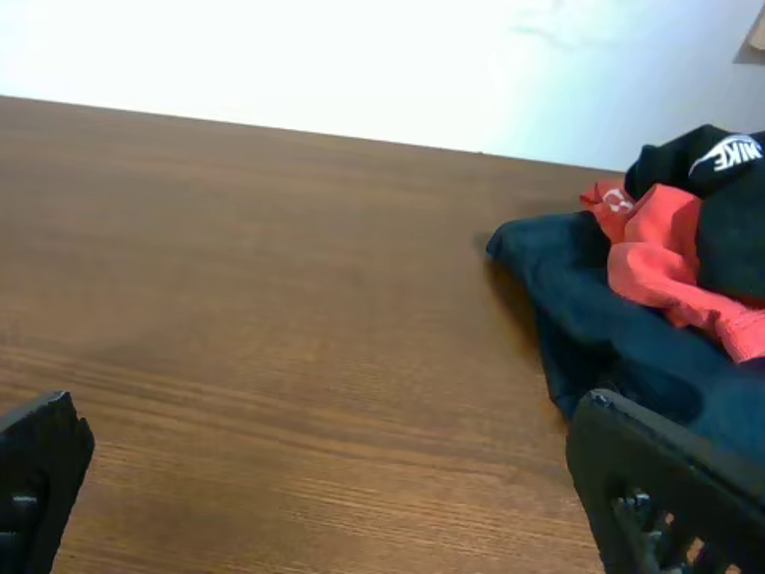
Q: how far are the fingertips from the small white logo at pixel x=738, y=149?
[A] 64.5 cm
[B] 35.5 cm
[B]
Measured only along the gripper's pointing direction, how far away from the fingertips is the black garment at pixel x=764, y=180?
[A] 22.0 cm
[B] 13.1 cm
[A]
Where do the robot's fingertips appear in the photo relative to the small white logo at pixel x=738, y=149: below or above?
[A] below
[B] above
[A]
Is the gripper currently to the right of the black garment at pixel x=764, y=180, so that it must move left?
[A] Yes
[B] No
[B]
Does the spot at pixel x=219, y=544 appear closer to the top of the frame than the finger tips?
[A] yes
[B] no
[B]
